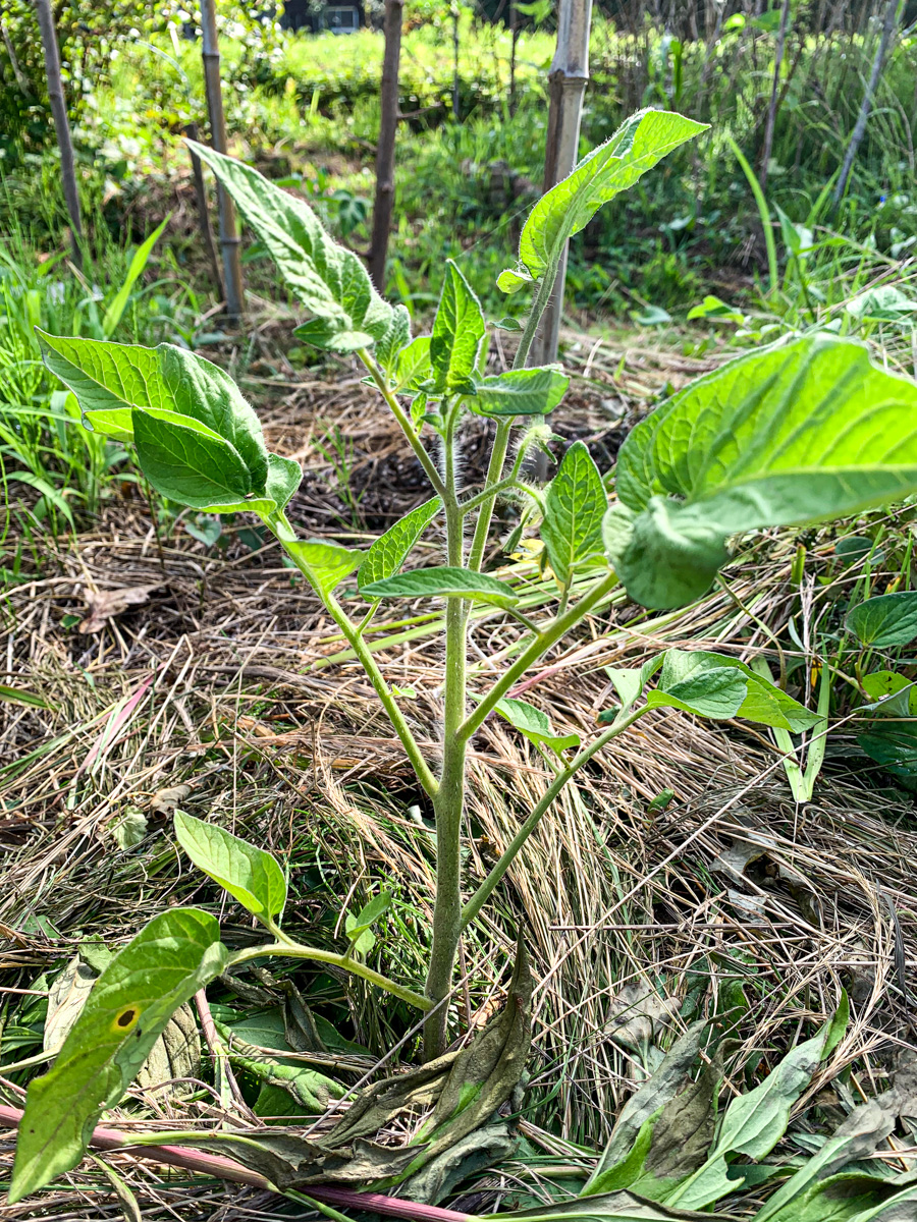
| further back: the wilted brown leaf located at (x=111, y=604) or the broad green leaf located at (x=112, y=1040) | wilted brown leaf |
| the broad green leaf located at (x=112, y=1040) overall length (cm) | 9 |
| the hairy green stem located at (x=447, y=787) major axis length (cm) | 21 |
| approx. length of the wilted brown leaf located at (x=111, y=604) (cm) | 5 |
